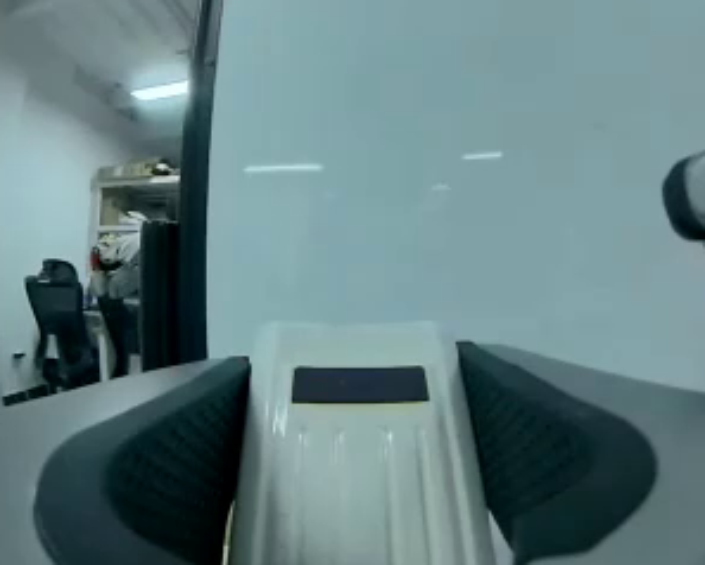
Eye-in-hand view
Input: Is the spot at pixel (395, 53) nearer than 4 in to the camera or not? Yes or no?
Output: no
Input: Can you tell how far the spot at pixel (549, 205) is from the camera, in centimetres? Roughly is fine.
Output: Its depth is about 21 cm.
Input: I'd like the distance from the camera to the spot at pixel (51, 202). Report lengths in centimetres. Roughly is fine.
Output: The camera is 211 cm from the spot at pixel (51, 202).
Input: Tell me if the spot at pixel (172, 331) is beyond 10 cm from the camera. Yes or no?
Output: yes
